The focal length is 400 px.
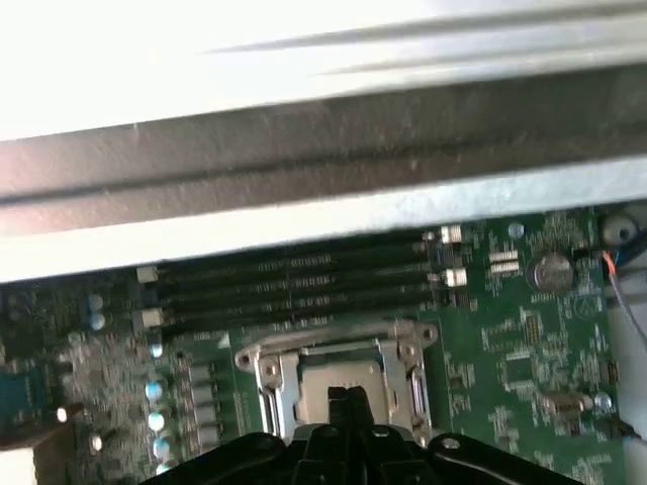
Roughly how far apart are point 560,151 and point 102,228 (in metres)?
0.063

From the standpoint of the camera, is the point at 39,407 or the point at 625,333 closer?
the point at 39,407

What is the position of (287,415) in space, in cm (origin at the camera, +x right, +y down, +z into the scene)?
(-1.8, 8.3, 19.6)

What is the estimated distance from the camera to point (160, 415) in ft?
0.635

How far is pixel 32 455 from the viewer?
0.172 meters

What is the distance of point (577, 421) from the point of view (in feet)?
0.672

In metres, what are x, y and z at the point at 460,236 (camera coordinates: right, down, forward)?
(0.065, -0.005, 0.190)

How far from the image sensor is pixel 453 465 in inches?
3.78

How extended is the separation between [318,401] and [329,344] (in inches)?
1.12

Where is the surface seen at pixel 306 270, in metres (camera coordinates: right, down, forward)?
(-0.009, 0.011, 0.200)

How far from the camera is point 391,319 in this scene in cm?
20.2

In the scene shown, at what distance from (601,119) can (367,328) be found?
159mm

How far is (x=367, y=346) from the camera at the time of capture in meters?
0.199

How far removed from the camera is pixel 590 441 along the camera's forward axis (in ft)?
0.685

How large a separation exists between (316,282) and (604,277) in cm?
15.6

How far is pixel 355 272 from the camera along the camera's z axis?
0.201 meters

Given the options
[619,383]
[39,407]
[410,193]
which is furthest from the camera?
[619,383]

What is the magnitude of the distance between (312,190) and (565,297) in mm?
203

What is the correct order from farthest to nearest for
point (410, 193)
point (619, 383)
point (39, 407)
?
point (619, 383) → point (39, 407) → point (410, 193)

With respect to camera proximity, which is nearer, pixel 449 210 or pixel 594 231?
pixel 449 210

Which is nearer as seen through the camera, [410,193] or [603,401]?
[410,193]

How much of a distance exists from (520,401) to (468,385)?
0.095 feet

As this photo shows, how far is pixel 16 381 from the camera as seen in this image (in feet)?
0.629
